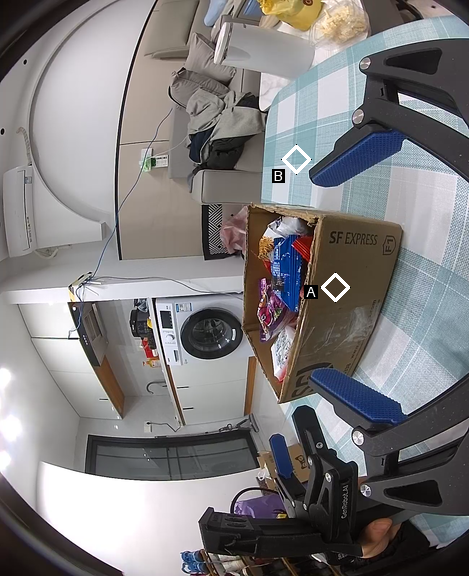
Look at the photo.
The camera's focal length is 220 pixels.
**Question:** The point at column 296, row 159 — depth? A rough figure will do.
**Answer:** Approx. 0.4 m

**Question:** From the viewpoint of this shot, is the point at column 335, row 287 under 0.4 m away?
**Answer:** Yes

